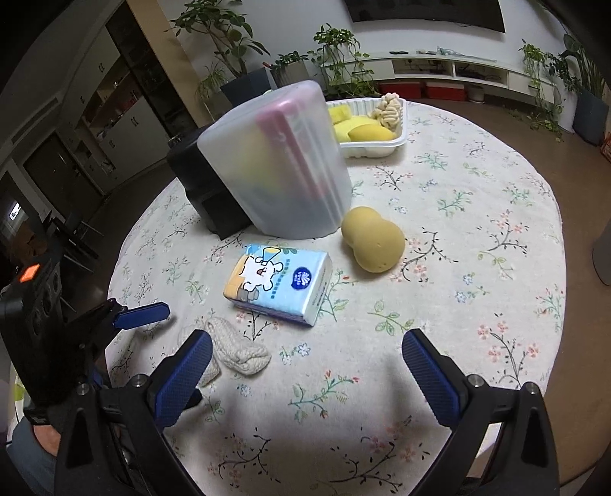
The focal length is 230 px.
Someone sharing the camera's viewpoint is told to glance toward the black box near x=202, y=179. With 12 o'clock straight ahead, should they glance nearer 3 o'clock or 9 o'clock? 9 o'clock
If the arms must not cross, with one working from the image's left and the other from its right, which object goes to the left arm, the yellow peanut-shaped sponge or the blue tissue pack? the blue tissue pack
